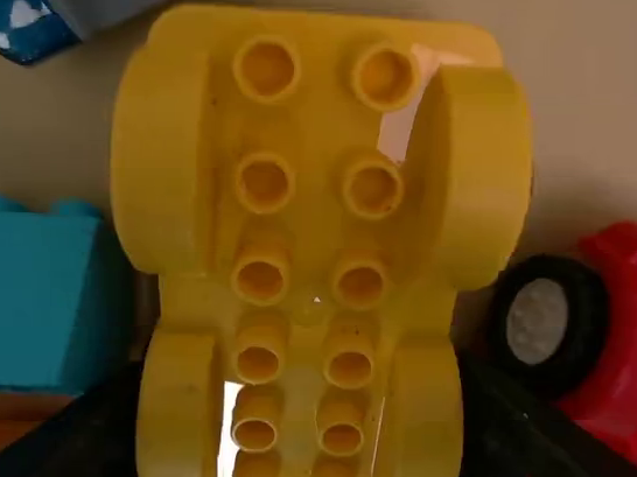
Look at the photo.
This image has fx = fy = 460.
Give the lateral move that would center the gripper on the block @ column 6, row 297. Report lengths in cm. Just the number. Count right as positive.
-5.1
